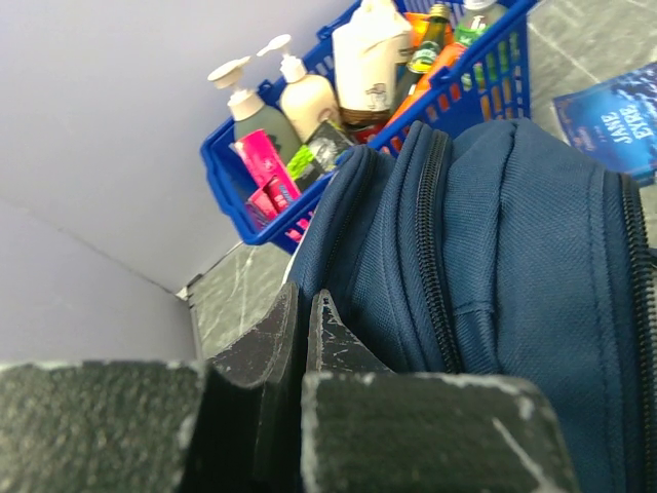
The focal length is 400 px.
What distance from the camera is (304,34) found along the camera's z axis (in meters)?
0.61

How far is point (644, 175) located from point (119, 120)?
675 millimetres

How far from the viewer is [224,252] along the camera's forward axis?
79.9 cm

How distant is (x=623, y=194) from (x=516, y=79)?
391 millimetres

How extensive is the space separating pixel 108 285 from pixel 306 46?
500 millimetres

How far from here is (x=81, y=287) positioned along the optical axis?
0.60 m

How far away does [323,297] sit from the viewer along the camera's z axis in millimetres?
127

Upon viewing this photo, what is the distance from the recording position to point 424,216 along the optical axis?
151 mm

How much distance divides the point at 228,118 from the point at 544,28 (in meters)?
0.54

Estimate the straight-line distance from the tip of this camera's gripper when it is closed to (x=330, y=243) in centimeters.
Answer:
2.2

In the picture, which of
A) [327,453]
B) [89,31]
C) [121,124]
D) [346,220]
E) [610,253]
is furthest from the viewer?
[121,124]

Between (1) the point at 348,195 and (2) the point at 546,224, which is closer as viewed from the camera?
(2) the point at 546,224

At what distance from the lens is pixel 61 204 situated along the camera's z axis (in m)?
0.63

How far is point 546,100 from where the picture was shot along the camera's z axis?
574 millimetres

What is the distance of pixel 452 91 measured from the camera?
41.8cm

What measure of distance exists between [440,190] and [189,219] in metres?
0.64

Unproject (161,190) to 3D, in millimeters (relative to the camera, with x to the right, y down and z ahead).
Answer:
(-279, -99, 676)

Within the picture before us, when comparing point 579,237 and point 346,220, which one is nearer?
point 579,237

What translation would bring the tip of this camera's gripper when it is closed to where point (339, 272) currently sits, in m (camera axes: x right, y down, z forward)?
(0.011, -0.009, 0.006)

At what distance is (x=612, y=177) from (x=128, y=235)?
72.0cm

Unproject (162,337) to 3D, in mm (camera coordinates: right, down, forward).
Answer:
(-282, 151, 685)

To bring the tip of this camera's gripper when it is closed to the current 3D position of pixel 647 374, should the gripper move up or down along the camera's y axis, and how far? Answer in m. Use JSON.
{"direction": "down", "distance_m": 0.019}

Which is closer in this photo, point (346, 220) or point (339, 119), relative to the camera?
point (346, 220)

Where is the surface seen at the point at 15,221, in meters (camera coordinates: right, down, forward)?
(-0.455, -0.040, 0.581)

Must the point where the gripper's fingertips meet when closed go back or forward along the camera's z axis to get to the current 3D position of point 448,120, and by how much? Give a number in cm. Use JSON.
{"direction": "forward", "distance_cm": 29.1}

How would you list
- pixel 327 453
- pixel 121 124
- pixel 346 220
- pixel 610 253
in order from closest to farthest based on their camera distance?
pixel 327 453, pixel 610 253, pixel 346 220, pixel 121 124

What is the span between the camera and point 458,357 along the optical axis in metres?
0.13
